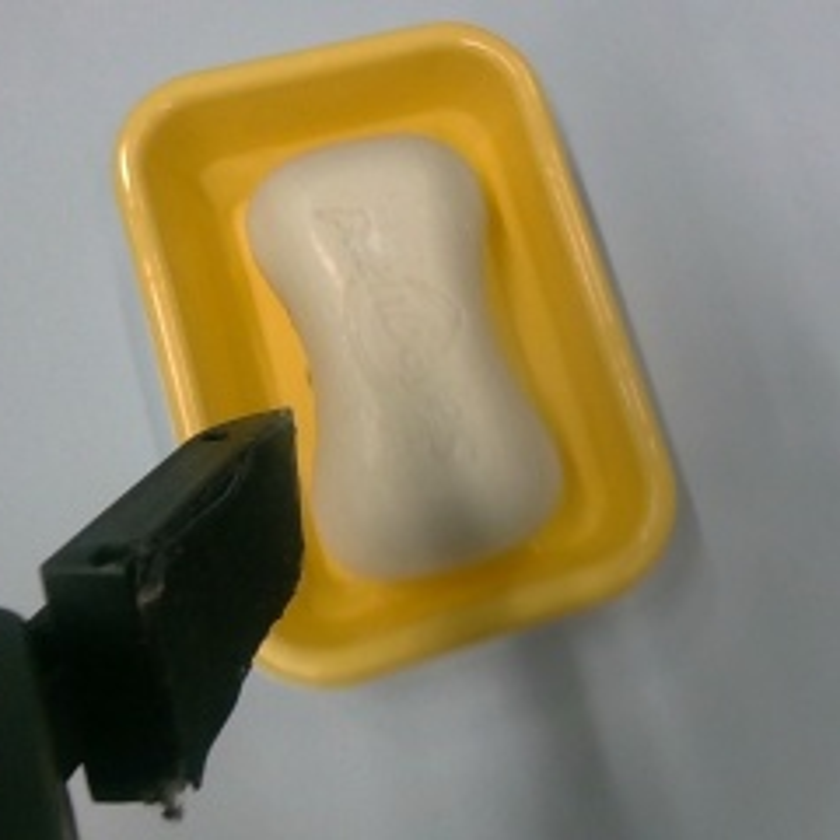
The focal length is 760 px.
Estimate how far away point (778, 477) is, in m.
0.196
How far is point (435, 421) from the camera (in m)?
0.146
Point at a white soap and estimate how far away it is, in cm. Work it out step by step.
Location: (435, 456)
Edges: (342, 144), (457, 566)
Size in the image = sqrt((457 - 342)^2 + (566 - 144)^2) = 437 px
Real size: about 8.8 cm
Distance = focal length * real size / size in the image = 760 * 8.8 / 437 = 15.3 cm
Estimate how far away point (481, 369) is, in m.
0.150
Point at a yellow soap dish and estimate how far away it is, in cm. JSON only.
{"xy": [435, 82], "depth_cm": 17.3}
